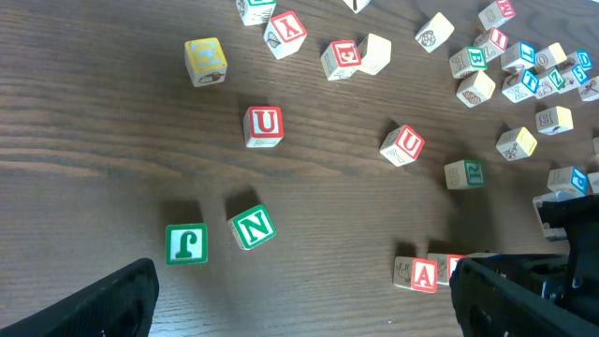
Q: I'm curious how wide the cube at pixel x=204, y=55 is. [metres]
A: About 0.034 m.
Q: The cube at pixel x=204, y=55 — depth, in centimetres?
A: 26.9 cm from the camera.
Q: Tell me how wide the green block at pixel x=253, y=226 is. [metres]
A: Approximately 0.032 m.
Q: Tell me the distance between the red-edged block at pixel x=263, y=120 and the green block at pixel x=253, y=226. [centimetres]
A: That's roughly 9.5 cm.
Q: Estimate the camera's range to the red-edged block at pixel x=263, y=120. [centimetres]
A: I'd estimate 27.6 cm.
